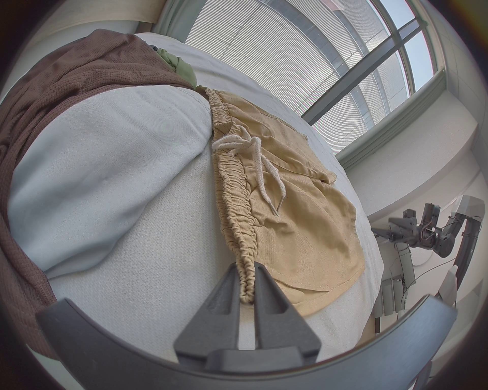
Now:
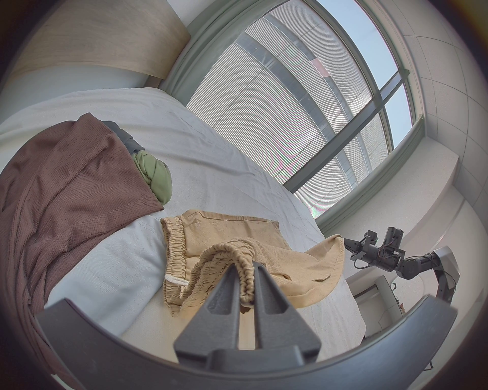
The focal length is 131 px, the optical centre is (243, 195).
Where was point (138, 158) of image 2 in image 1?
[159, 52]
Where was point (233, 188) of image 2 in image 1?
[256, 100]
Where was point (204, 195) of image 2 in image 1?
hidden
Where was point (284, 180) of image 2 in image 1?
[301, 112]
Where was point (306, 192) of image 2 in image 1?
[325, 124]
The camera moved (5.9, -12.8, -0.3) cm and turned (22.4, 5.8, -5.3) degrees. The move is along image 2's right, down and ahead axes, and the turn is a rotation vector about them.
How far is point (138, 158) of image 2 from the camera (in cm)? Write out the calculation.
In image 1: (159, 52)
Lens distortion: too large to triangulate
Estimated depth ≈ 20.5 cm
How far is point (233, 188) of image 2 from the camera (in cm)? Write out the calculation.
In image 1: (256, 100)
Lens distortion: too large to triangulate
Estimated depth ≈ 51.2 cm
